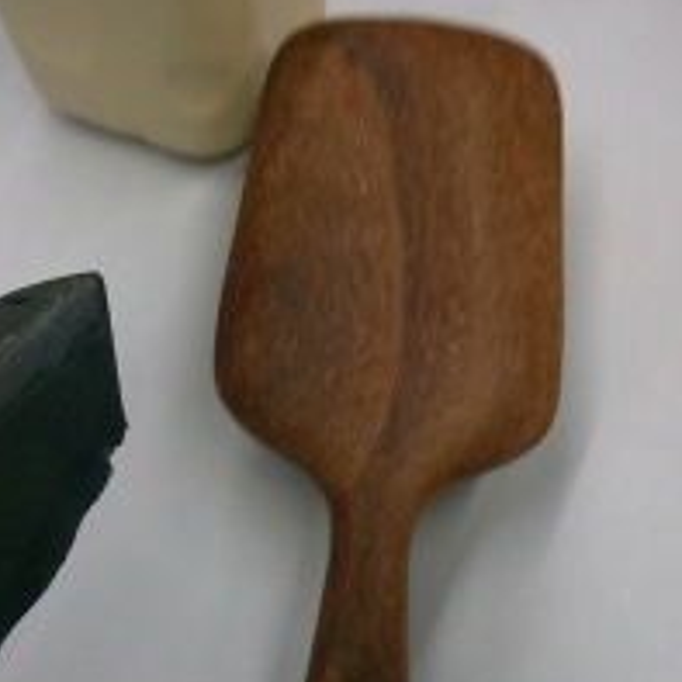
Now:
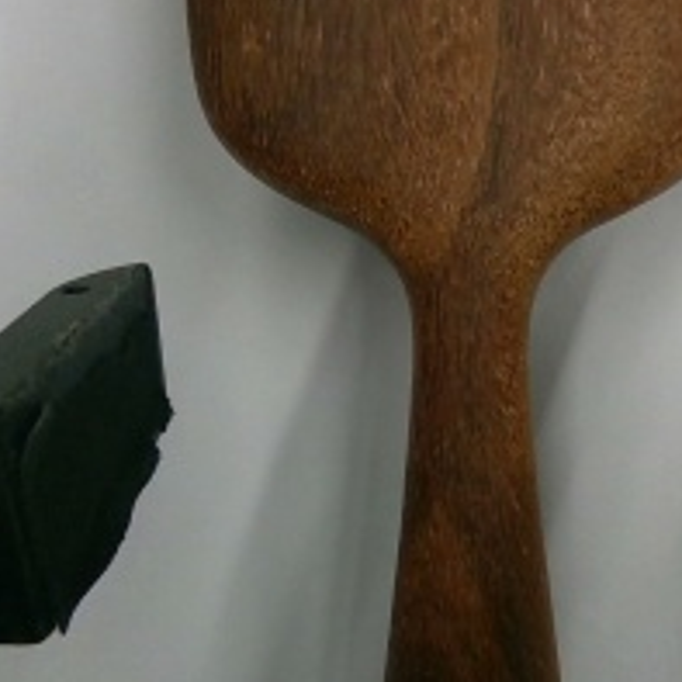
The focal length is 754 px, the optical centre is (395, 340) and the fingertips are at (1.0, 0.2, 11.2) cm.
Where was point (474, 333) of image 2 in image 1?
[369, 539]
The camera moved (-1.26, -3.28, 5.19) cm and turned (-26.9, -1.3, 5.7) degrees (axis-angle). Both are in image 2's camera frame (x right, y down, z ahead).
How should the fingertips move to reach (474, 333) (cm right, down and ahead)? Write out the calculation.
In image 1: (369, 539)
Lens distortion: small
Without the rotation = (369, 539) rotated by (26.9, 1.3, -5.7) degrees = (388, 179)
Disparity in y = 179 - 333 = -154 px
Pixels from centre = 179 - 340 = -161 px
Depth = (focal length * move down - pixels from centre * move ahead) / disparity = (754 * (-3.28) - (-161) * 5.19) / (-154) = (-2473.12 - (-835.59)) / (-154) = -1637.53 / (-154) = 10.6 cm
Right of the camera = (x - centre x) * depth / focal length = (474 - 395) * 10.6 / 754 = 1.1 cm
Down from the camera = (y - centre y) * depth / focal length = (333 - 340) * 10.6 / 754 = -0.1 cm
Offset = (right, down, depth) - fingertips = (1.1, -0.1, 10.6) - (1.0, 0.2, 11.2) = (0.1, -0.3, -0.6) cm
Would the fingertips close on that exact spot? yes
